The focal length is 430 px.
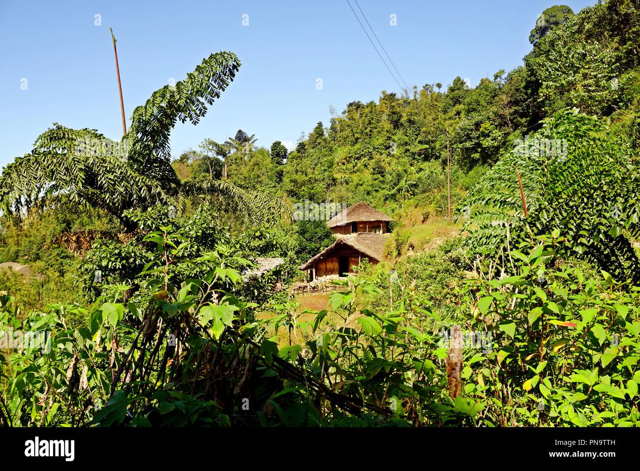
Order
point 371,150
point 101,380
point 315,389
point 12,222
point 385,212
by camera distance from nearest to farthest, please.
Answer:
point 315,389 → point 101,380 → point 12,222 → point 385,212 → point 371,150

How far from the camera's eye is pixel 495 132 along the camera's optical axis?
88.5ft

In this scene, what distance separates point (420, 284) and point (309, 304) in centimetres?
790

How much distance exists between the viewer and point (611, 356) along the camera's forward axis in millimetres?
1269

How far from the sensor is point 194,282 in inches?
44.3

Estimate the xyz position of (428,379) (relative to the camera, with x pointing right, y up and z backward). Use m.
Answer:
(0.32, -0.42, -1.27)

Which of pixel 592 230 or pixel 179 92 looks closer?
pixel 592 230

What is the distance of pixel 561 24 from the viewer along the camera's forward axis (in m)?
31.9

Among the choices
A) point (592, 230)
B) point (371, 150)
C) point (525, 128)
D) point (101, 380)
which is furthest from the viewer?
point (371, 150)

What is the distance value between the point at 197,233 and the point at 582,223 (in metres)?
4.74

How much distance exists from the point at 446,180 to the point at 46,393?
105 feet

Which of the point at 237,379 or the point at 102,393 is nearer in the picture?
the point at 237,379

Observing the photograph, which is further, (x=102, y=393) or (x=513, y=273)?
(x=513, y=273)

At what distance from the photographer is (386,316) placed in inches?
53.0

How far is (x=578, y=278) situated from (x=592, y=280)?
0.07m

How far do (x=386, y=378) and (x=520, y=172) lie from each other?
315 centimetres

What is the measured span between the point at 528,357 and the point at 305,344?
770 millimetres

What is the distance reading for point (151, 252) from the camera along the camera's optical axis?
5.98 meters

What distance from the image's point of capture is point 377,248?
25.5 metres

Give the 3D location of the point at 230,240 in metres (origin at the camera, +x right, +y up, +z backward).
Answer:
(-1.36, -0.08, -6.60)

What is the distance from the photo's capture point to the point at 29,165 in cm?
683

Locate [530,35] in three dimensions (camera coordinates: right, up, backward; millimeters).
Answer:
(19866, 18800, -40938)

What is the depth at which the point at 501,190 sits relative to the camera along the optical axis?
12.3 ft
